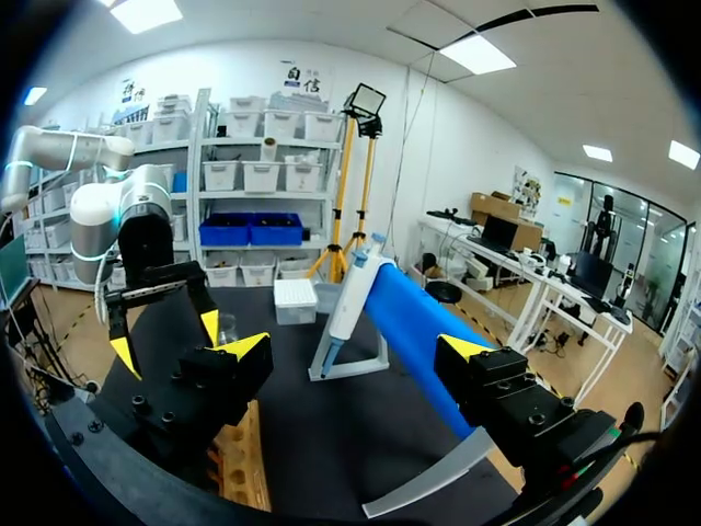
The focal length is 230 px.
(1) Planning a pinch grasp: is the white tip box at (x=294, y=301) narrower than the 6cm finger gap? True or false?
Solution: False.
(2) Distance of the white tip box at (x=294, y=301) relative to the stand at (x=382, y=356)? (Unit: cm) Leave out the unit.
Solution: 24.8
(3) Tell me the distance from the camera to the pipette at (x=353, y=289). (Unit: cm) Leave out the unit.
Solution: 27.6
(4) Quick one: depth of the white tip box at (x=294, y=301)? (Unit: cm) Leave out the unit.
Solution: 54.0
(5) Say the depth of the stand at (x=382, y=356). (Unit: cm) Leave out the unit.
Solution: 43.3
